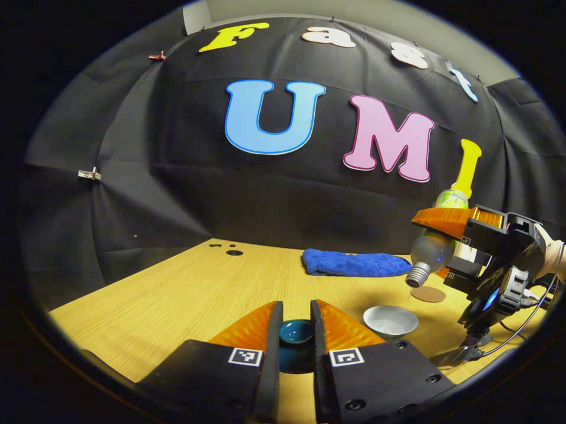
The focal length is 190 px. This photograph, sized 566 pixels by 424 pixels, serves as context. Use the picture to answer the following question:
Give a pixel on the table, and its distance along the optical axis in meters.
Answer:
(168, 294), 0.259 meters

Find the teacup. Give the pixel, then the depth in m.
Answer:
[390,320], 0.185 m

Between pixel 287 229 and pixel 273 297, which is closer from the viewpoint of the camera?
pixel 273 297

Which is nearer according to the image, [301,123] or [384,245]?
[301,123]

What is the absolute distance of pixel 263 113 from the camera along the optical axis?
21.14 inches

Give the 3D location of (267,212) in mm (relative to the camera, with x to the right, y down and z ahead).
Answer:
(-54, 3, 643)

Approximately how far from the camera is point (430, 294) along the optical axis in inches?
11.69

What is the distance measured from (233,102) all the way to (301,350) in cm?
69.3

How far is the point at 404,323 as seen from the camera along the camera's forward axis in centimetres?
16.6

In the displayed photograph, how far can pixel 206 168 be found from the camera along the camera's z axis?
1.940 feet

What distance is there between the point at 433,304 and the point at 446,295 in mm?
70

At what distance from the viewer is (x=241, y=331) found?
0.084 m

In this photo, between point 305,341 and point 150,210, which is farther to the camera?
point 150,210

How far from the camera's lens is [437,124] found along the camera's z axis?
500 mm

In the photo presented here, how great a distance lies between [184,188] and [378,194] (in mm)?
687

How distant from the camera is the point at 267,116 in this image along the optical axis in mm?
540

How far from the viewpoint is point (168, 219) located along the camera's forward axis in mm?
609

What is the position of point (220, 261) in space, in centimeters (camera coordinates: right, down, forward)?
(-17.6, 15.4, 48.6)

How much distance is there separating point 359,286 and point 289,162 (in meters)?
0.457
